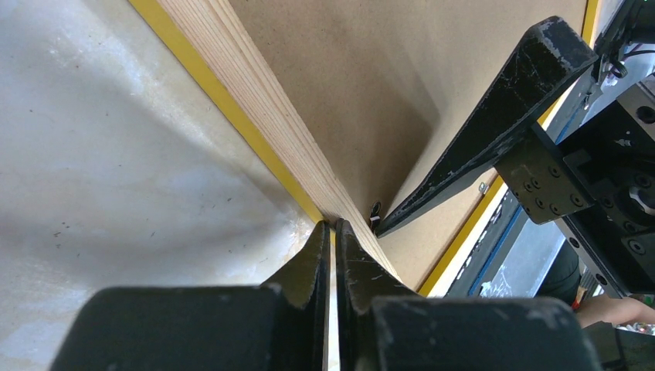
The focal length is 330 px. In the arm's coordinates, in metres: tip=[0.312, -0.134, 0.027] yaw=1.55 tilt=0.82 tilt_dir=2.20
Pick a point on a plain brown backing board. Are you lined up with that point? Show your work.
Plain brown backing board: pixel (385, 66)
Going straight down, the gripper lands at: (310, 214)
Offset right in the image ≈ 0.039 m
Offset up in the image ≈ 0.067 m
Image right, in the arm's axes = (cos(yaw), sin(yaw)) = (cos(1.55), sin(1.55)) = (0.021, 1.000)
Image up, in the arm's axes = (-sin(yaw), cos(yaw)) = (-1.000, 0.021)
Move = offset right * image right + offset up * image up = 0.039 * (0.021, 1.000) + 0.067 * (-1.000, 0.021) = (-0.066, 0.040) m
New position = tip + move = (0.312, -0.134) + (-0.066, 0.040) = (0.246, -0.094) m
Distance to move = sqrt((-0.066)^2 + 0.040^2) = 0.077 m
Lined up (within 0.02 m)? 0.077 >= 0.02, so no
